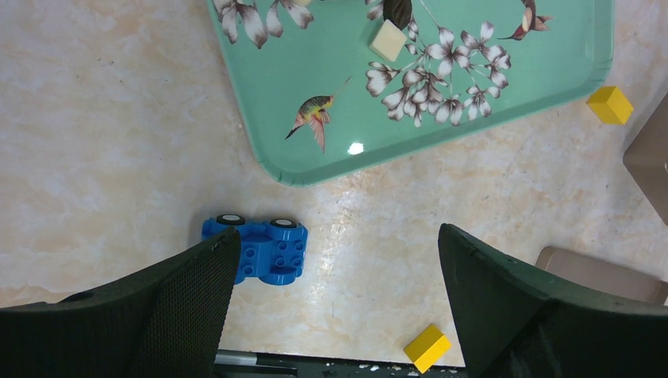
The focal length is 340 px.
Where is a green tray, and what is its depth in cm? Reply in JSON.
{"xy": [302, 63], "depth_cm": 30.5}
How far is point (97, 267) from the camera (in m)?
0.29
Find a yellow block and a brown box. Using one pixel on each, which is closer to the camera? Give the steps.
Yellow block: at (608, 102), depth ~ 41.9 cm
Brown box: at (646, 155), depth ~ 46.5 cm
Comparison: 41.9 < 46.5
Answer: yellow block
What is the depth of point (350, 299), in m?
0.38
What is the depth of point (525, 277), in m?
0.09
